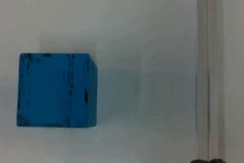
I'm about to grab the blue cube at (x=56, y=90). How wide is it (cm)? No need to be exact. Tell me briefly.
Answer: About 6 cm, judging by the image.
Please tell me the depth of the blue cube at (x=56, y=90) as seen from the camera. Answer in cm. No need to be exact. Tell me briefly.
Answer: That's 17 cm.
